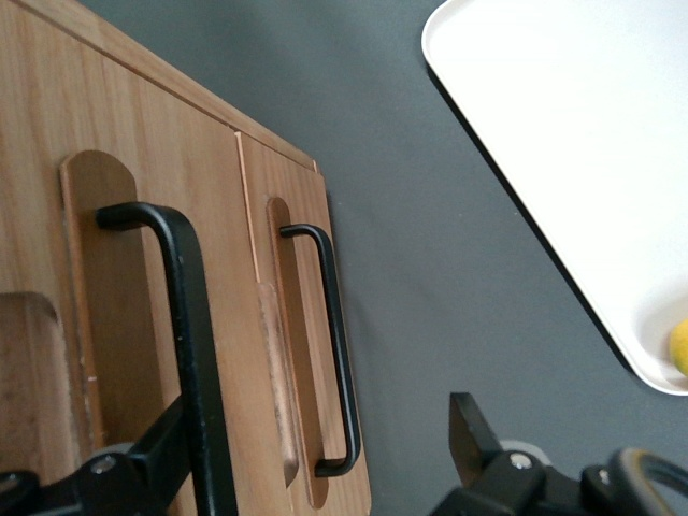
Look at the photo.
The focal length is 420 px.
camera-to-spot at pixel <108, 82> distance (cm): 16
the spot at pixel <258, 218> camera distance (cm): 26
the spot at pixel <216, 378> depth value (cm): 14
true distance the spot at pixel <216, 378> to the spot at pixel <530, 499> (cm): 10
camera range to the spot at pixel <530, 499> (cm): 8
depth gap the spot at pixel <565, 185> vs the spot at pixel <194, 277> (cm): 21
